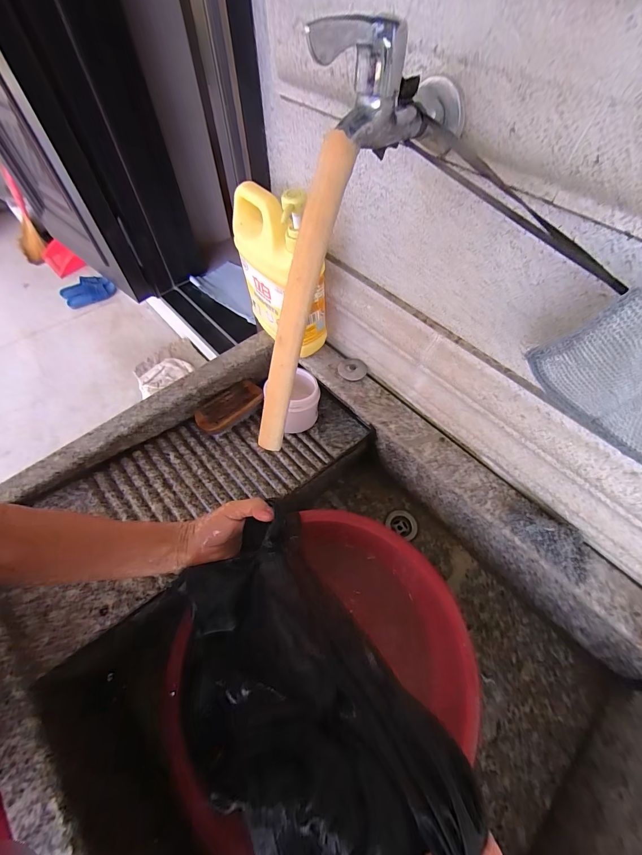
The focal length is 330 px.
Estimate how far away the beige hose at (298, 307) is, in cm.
27.0
